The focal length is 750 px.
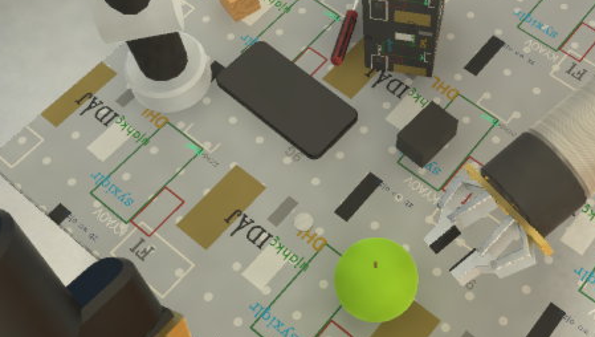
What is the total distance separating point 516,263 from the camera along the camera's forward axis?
0.52 metres

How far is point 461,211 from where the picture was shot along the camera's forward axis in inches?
22.24

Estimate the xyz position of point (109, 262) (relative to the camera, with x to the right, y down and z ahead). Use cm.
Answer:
(-8.2, 4.1, 34.4)

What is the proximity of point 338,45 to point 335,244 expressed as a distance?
216 mm

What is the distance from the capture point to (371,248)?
625 millimetres

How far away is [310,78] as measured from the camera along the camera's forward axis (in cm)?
77.4

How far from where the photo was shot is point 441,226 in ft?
1.87

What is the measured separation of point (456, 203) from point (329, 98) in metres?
0.22

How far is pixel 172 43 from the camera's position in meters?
0.72

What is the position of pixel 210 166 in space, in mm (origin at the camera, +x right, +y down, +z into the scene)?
(-84, -2, 749)

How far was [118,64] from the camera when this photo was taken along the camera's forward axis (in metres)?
0.82

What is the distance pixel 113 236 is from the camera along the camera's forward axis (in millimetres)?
726
